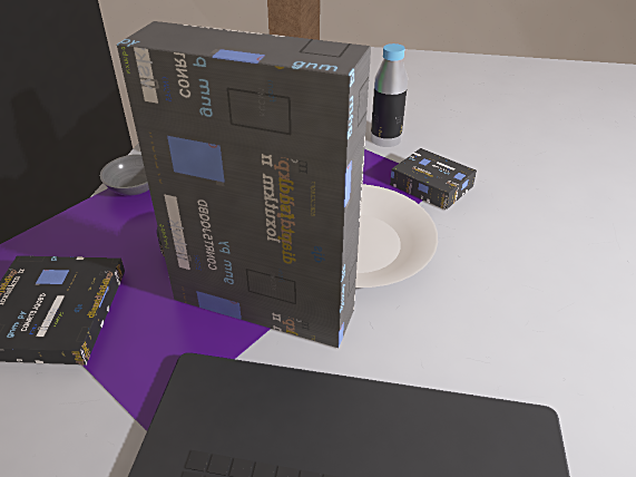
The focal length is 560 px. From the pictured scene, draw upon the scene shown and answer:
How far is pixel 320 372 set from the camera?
54.2 centimetres

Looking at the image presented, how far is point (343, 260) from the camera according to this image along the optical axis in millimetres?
503

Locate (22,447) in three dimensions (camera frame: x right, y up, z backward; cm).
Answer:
(-26.4, -18.7, -49.1)

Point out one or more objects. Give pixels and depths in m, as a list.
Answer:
- bottle [389,98]: 0.824 m
- box [432,178]: 0.760 m
- bowl [126,175]: 0.805 m

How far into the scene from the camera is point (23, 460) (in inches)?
18.98

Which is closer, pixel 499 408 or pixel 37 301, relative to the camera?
pixel 499 408

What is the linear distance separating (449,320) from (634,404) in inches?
7.01

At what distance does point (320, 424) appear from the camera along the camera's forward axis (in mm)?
501

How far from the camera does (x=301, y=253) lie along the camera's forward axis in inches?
20.11

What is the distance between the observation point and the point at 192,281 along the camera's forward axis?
1.945ft

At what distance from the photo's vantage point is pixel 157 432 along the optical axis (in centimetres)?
49.1

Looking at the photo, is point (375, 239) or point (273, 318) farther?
point (375, 239)

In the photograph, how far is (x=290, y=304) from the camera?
561 mm

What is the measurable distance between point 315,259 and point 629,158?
589 mm

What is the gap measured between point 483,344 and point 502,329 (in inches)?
1.26

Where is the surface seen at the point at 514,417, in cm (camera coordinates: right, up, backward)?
(17.1, -15.7, -51.0)

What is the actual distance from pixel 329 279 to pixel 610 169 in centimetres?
53.1

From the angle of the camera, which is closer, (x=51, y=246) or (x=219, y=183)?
(x=219, y=183)
